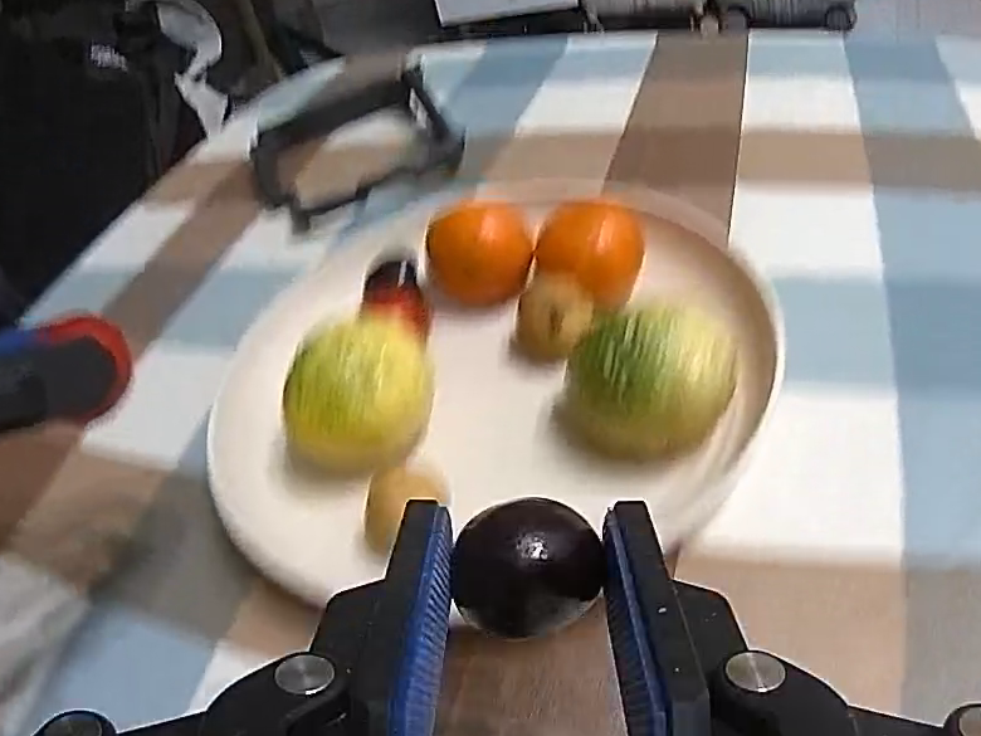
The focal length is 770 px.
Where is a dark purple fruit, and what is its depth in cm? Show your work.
Location: (528, 566)
Edges: (529, 497), (529, 638)
Span in pixels = 638 − 497 = 141 px
Actual span ≈ 2.4 cm
Distance from the camera = focal length × actual span ÷ span in pixels = 770 × 2.4 ÷ 141 = 13.1 cm
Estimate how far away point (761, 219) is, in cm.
35.3
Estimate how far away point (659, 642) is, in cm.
8.4
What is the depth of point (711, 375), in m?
0.232
